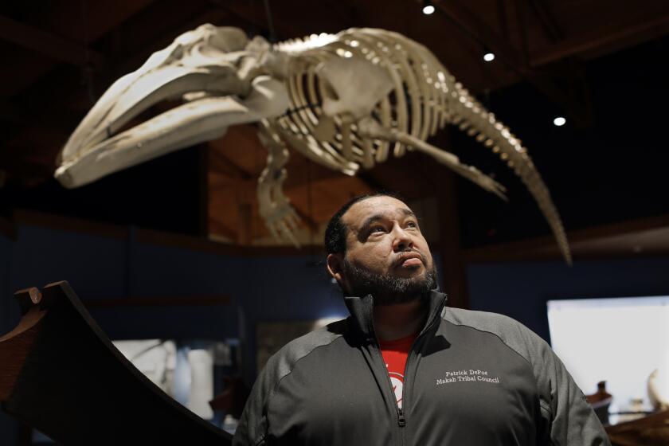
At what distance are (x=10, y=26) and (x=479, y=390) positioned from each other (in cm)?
554

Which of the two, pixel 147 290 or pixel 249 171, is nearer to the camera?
pixel 147 290

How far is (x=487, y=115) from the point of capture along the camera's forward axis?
6.14 meters

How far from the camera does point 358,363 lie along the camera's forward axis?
1.61 metres

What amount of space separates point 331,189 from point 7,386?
33.2 feet

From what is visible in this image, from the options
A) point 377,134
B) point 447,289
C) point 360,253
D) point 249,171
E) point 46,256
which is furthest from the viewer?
point 249,171

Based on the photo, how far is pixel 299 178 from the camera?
11.4 metres

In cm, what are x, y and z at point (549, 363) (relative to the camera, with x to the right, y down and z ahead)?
(55, 36, 160)

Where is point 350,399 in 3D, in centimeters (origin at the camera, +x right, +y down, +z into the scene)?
(4, 43, 151)

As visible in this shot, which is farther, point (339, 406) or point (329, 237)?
point (329, 237)

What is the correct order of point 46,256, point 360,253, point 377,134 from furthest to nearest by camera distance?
point 46,256, point 377,134, point 360,253

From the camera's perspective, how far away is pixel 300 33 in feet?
23.9

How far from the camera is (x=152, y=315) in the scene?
270 inches

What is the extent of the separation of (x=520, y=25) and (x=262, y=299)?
15.8 feet

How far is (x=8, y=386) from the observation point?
1428 mm

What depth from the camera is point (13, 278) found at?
6.37 meters

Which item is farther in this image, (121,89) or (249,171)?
(249,171)

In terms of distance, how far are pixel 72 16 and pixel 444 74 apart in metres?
3.63

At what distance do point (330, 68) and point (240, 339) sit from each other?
380 cm

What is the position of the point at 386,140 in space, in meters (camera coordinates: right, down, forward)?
(0.44, -0.70, 5.31)

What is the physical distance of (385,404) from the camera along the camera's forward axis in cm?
150

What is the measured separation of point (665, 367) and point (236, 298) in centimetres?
587

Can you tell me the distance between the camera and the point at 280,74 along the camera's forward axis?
447 centimetres
